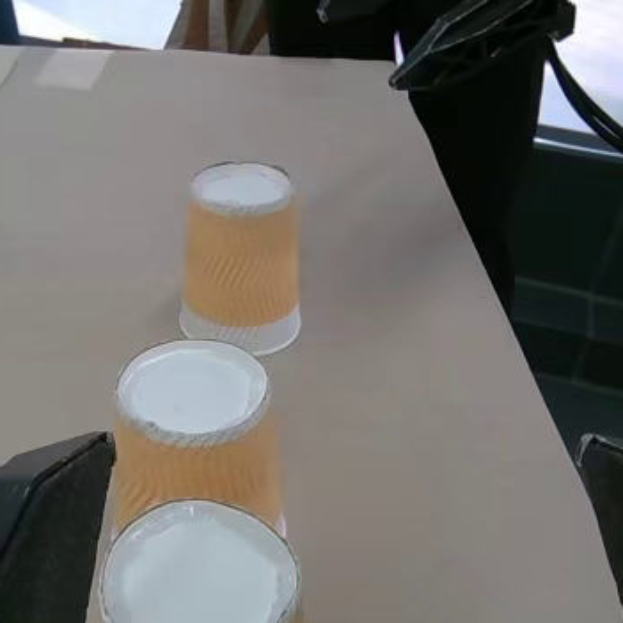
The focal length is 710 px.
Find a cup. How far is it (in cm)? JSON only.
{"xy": [242, 256], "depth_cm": 34.5}
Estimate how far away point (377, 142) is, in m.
0.599
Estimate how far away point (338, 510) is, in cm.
30.4
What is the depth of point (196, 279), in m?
0.361
